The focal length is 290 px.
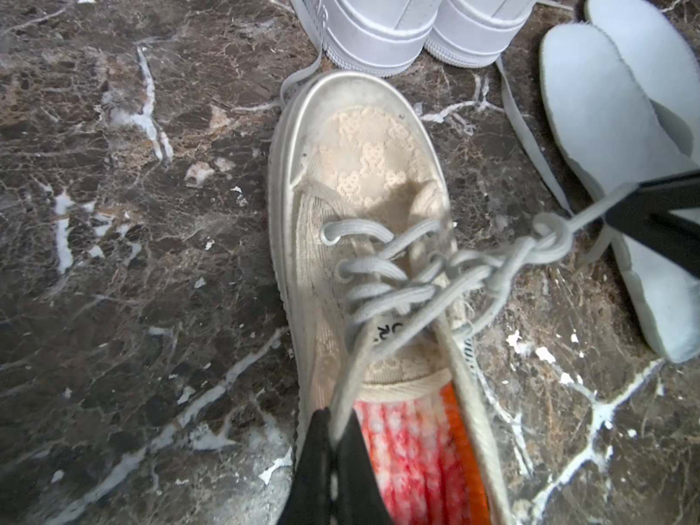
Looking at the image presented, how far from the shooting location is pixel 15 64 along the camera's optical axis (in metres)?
0.142

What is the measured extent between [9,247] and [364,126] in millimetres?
177

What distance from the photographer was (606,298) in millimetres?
233

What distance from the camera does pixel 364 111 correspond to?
0.137 metres

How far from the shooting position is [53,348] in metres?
0.126

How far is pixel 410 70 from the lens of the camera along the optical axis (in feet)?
0.731

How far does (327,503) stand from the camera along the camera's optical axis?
0.064 m

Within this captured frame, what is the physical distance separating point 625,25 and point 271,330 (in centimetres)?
39.5

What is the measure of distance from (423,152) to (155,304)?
0.151 m

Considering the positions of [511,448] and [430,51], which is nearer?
[511,448]

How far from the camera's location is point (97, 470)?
12.4 centimetres

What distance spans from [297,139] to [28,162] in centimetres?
14.2

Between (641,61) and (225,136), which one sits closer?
(225,136)

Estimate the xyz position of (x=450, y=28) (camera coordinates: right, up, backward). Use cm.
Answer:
(6.8, 15.1, -20.6)

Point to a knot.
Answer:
(552, 237)

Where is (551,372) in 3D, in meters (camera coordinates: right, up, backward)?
(0.131, -0.067, -0.206)

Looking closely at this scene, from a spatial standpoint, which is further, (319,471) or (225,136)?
(225,136)

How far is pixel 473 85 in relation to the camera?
0.782ft
